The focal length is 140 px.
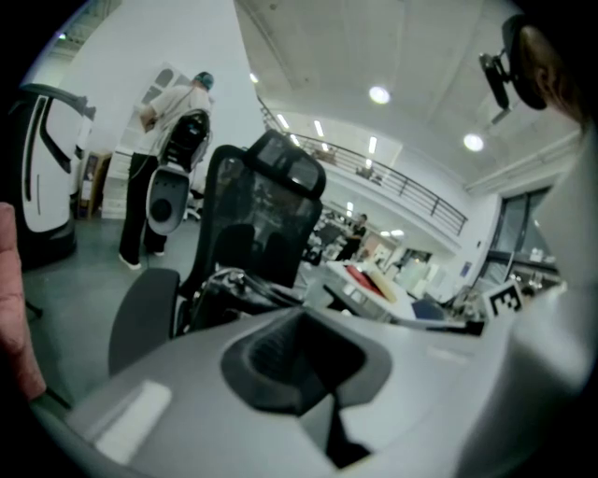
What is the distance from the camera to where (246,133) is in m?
2.185

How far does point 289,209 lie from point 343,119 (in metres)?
5.313

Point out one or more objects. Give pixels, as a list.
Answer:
- bag (234, 284)
- person (172, 105)

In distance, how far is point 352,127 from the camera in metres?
3.816

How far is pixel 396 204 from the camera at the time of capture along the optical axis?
11.680 ft

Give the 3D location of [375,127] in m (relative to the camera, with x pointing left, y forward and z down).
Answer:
(-2.415, 3.470, -3.592)

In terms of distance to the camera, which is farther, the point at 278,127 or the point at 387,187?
the point at 278,127

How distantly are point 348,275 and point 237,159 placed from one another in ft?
2.441

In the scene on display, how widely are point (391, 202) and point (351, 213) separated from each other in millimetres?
1429

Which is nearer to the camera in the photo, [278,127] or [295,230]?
[295,230]

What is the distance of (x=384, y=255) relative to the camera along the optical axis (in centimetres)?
470.3

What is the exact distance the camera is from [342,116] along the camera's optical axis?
12.129 feet

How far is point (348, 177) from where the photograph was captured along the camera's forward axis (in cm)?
387.5

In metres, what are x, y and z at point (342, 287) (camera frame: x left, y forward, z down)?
(-0.249, 0.775, 0.278)

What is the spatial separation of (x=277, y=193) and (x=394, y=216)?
175.49 inches

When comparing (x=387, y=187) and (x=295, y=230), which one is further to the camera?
(x=387, y=187)

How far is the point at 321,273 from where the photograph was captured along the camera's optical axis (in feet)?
9.287

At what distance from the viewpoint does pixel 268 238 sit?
1.760 feet
